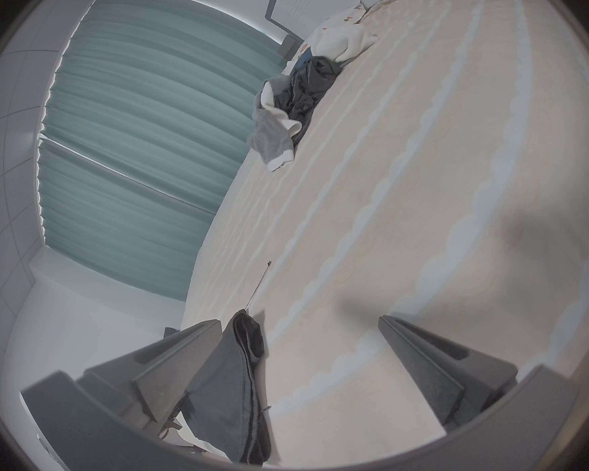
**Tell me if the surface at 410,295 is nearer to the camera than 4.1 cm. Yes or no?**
no

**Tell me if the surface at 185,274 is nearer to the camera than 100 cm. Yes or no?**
no

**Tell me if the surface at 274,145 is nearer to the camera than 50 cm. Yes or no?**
yes

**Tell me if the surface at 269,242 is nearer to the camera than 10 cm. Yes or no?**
no

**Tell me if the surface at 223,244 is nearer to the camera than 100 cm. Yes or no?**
yes

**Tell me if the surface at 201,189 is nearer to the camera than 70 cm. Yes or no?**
no

